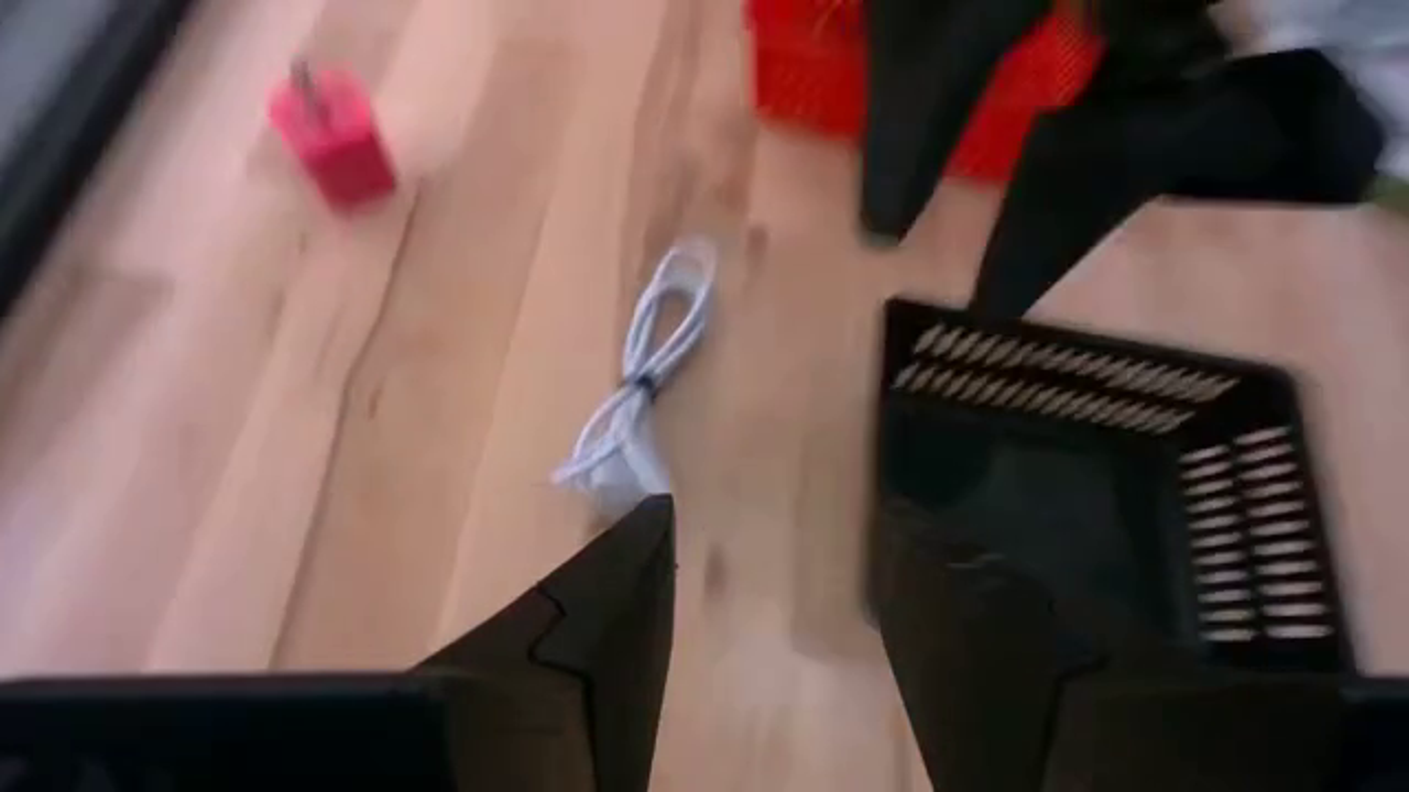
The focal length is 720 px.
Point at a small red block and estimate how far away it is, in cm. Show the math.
Position in the image: (324, 122)
Opposite edges: (294, 153), (375, 125)
Size in the image = √((375 − 294)² + (153 − 125)²) = 86 px
Physical size ≈ 3.2 cm
Depth = focal length × physical size / size in the image = 720 × 3.2 / 86 = 26.8 cm
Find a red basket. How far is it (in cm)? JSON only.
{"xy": [809, 47], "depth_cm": 29.5}
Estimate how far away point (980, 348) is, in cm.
25.9
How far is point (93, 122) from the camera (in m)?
0.296
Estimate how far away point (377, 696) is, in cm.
3.5
